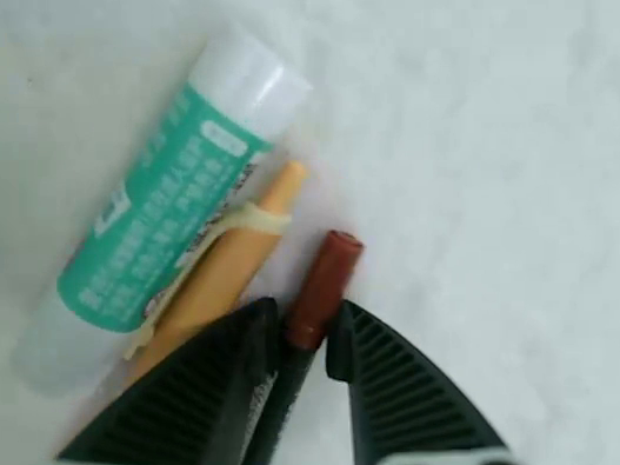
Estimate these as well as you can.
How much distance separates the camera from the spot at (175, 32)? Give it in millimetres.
113 millimetres or so.
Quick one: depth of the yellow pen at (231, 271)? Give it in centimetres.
That's 11.6 centimetres.
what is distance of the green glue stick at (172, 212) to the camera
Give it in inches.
About 3.9 inches.
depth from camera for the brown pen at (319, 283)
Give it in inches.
Looks like 5.0 inches.
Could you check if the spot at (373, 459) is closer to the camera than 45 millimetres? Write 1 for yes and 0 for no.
0
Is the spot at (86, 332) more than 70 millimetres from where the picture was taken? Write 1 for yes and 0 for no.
1
